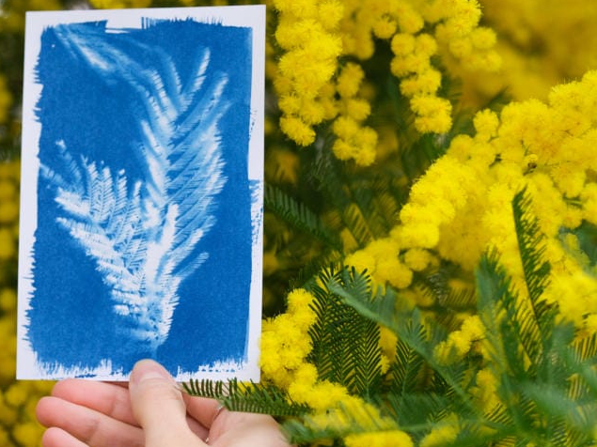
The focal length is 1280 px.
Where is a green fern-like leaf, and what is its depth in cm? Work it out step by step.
Location: (400, 327)
Endpoints: (346, 278), (470, 398)
Apparent span = √((470 − 346)² + (398 − 278)²) = 173 px
Real span ≈ 6.4 cm
Depth = focal length × real span / apparent span = 1280 × 6.4 / 173 = 47.4 cm
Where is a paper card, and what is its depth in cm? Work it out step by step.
Location: (141, 192)
Endpoints: (127, 377), (152, 8)
Apparent span = √((152 − 127)² + (377 − 8)²) = 370 px
Real span ≈ 16.2 cm
Depth = focal length × real span / apparent span = 1280 × 16.2 / 370 = 56.0 cm
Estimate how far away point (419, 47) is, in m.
0.56
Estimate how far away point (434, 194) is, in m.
0.50
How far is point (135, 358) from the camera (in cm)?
54.9
